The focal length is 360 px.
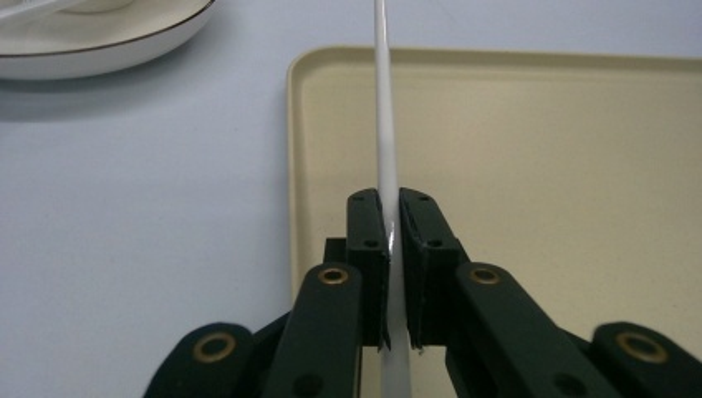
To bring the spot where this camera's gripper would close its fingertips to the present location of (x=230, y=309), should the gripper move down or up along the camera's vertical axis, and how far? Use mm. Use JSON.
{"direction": "down", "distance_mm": 32}

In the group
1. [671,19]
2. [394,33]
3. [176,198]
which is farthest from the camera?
[671,19]

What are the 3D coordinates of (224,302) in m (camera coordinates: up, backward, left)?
(-0.038, -0.131, 0.046)

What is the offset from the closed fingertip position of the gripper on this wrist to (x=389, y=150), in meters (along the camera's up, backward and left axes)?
(0.025, -0.017, -0.004)

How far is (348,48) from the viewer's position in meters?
0.226

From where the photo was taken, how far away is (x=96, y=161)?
167 mm

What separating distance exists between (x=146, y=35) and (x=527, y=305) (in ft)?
0.673

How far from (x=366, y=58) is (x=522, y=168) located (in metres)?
0.118

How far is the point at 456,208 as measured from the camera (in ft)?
0.553

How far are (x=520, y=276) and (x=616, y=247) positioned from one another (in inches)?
2.14

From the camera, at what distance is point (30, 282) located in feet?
0.420

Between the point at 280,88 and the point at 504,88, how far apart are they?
0.480ft

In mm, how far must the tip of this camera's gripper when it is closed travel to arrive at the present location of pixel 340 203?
53

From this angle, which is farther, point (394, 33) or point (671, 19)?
point (671, 19)

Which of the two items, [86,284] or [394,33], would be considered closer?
[86,284]

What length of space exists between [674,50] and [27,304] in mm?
465

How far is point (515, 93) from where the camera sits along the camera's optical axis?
0.236 m

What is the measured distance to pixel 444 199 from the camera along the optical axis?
0.562ft

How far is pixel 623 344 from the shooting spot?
0.182 ft

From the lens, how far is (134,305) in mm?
126

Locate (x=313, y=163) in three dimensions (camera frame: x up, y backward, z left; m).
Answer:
(0.018, -0.178, 0.019)

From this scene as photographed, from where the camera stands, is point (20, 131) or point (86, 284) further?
point (20, 131)

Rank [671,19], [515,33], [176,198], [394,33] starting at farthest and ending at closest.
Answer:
[671,19] > [515,33] > [394,33] > [176,198]

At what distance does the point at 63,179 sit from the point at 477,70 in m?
0.246

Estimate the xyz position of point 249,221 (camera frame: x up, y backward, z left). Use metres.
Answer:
(-0.009, -0.154, 0.044)

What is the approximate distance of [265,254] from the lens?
145 mm

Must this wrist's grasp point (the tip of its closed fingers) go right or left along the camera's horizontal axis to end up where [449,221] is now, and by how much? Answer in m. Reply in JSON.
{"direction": "right", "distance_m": 0.035}
